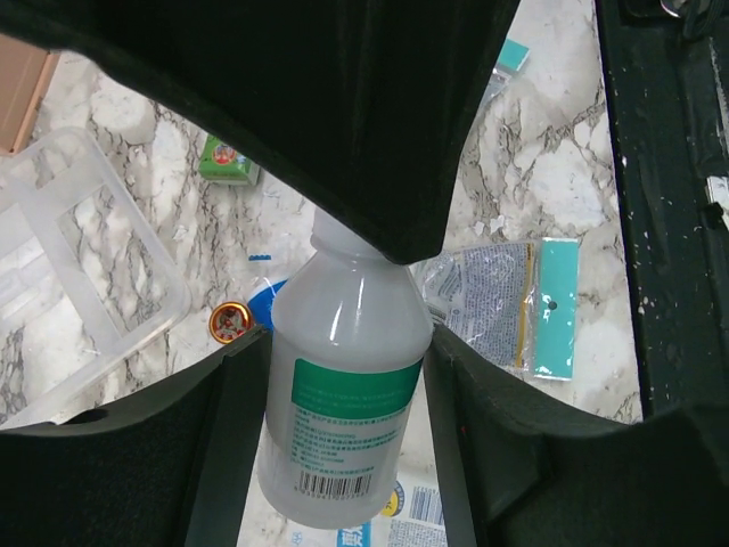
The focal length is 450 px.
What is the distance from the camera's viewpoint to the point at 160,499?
6.6 centimetres

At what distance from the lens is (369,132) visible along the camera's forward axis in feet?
0.249

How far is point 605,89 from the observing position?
0.284 m

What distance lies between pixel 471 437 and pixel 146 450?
0.176 feet

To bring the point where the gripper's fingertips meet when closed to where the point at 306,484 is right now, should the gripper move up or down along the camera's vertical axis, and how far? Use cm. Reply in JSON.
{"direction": "down", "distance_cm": 3.9}

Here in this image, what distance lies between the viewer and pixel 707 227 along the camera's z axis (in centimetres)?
25.8

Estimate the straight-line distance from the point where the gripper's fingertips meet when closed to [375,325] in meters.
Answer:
0.041

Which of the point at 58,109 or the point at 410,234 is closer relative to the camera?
the point at 410,234

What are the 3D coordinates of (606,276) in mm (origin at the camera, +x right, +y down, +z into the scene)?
(138, -2, 258)

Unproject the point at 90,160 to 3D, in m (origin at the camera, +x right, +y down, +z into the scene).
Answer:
(-0.194, -0.083, 0.308)

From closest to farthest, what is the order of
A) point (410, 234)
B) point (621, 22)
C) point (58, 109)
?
1. point (410, 234)
2. point (621, 22)
3. point (58, 109)

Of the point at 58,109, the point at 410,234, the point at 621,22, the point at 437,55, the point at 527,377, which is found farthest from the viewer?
the point at 58,109

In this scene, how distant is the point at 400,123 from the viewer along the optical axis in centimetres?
7.7

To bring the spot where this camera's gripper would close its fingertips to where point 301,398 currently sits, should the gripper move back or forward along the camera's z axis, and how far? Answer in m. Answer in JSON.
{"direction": "back", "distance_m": 0.033}

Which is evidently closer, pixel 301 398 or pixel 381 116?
pixel 381 116

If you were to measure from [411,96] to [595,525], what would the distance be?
6.5 cm

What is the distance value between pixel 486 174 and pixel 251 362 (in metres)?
0.211

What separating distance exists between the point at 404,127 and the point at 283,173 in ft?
0.076

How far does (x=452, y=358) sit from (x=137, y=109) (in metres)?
0.309

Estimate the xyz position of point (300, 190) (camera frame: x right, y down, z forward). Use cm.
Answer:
(-1.2, -1.6, 7.9)

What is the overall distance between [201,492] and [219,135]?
0.063 metres

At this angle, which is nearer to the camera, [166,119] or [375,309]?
[375,309]

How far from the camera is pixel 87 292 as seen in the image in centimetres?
28.5

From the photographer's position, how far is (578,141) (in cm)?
27.8

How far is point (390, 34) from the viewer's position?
0.217 feet

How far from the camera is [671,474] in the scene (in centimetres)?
3.4

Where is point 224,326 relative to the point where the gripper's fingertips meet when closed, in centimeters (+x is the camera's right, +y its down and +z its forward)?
(-7.8, 0.9, 11.5)
